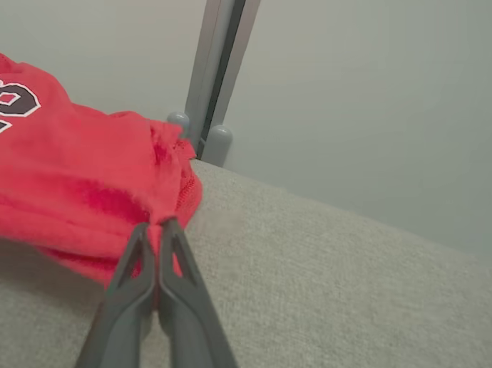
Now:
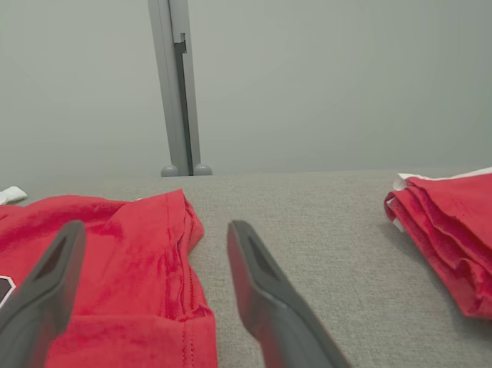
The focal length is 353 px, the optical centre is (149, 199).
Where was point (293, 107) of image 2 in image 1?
[376, 96]
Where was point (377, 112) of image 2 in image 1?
[479, 146]
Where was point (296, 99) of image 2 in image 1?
[386, 87]
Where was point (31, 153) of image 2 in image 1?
[7, 32]
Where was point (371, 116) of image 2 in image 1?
[469, 147]
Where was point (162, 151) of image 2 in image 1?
[179, 90]
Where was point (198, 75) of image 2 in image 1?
[268, 1]
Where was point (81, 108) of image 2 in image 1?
out of view
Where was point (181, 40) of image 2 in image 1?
out of view
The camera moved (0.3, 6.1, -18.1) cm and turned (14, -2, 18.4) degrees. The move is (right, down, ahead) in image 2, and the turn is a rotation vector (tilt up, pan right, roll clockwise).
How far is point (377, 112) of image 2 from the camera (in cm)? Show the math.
In image 1: (479, 146)
Lens distortion: too large to triangulate
Depth ~ 62.2 cm
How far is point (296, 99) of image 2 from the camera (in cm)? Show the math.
In image 1: (386, 87)
Lens distortion: small
With the camera's turn undone = (386, 87) rotated by (-14, 2, -18.4) degrees = (355, 108)
Parallax in x = 355 - 296 = 59 px
Pixels from centre = 355 - 149 = 206 px
Depth = (focal length * move right - pixels from centre * move ahead) / parallax = (353 * 0.3 - 206 * (-18.1)) / 59 = (105.9 - (-3728.6)) / 59 = 3834.5 / 59 = 65.0 cm
